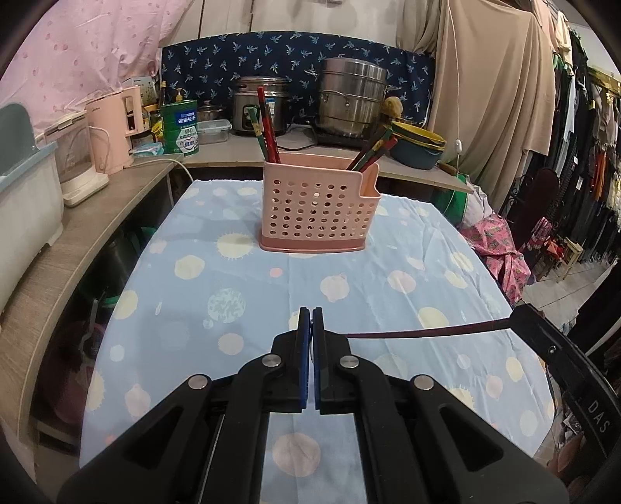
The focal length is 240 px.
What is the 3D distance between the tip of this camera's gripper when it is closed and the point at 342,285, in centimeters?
21.7

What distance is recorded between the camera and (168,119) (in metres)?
0.558

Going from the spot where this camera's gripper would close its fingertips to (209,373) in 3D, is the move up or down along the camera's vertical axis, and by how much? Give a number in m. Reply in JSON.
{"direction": "down", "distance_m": 0.097}

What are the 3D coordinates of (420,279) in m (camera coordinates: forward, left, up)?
(0.370, -0.183, -0.047)

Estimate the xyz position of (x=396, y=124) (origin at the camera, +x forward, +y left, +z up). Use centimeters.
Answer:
(79.0, -33.2, 49.4)

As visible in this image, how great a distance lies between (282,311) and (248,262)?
0.324 ft

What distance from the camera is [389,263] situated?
39.2 centimetres

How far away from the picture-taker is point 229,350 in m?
0.243

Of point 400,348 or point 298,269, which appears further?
point 298,269

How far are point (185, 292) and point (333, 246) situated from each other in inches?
9.63

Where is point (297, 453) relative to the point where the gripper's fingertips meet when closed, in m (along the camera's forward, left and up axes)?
(0.036, 0.012, -0.157)

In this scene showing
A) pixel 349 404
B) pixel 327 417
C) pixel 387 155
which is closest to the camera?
pixel 349 404

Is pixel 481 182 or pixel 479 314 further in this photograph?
pixel 481 182

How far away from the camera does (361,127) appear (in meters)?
0.827

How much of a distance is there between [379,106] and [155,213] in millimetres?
920

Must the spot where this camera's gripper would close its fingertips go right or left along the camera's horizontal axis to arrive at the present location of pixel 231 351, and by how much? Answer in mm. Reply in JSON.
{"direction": "left", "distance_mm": 89}

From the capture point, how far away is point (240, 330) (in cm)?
26.5

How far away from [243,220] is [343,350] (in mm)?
382

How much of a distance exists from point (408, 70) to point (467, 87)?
0.330 m

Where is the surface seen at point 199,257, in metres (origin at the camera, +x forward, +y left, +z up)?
(0.341, 0.172, -0.010)

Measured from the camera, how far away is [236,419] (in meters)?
0.050

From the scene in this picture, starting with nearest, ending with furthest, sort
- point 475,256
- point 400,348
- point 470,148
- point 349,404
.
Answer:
1. point 349,404
2. point 400,348
3. point 475,256
4. point 470,148

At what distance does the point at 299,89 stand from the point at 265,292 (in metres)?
1.106

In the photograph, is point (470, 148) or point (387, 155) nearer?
point (387, 155)

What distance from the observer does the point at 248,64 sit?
2.866 ft

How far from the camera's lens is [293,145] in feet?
2.691

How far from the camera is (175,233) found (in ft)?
1.234
